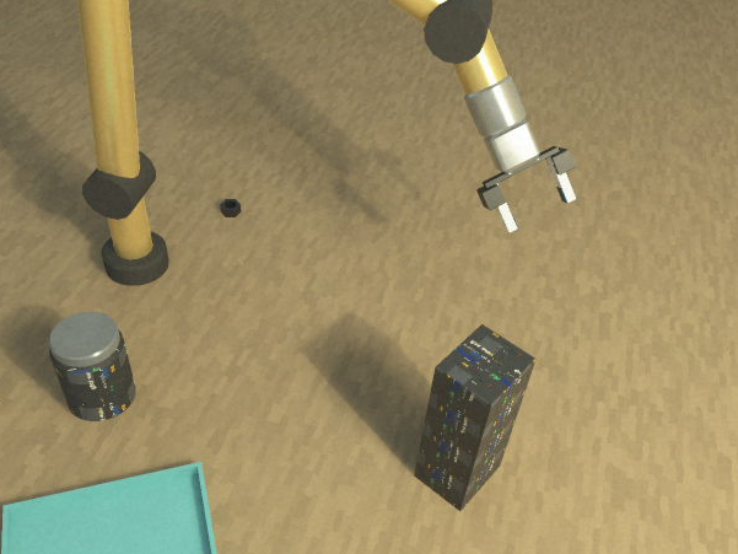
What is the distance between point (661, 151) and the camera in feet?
4.37

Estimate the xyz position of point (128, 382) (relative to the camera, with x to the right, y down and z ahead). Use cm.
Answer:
(-26.5, 11.7, 84.6)

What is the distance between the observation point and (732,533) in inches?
31.19

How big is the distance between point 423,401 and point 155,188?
544 millimetres

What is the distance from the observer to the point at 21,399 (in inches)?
34.23

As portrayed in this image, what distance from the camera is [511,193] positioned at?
1.21m

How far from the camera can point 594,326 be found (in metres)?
1.01

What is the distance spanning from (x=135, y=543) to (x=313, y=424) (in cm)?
22.3

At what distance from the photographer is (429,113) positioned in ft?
4.48

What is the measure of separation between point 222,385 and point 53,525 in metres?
0.23

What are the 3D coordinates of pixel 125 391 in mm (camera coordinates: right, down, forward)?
(-267, 126, 846)

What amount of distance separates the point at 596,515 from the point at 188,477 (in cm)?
44.1

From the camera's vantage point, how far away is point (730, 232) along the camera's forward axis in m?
1.17

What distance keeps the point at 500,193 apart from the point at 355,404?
30.1 centimetres

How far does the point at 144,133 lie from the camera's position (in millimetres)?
1259

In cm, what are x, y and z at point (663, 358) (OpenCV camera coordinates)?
(39.1, 10.7, 97.2)

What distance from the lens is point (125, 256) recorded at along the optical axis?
0.99 meters
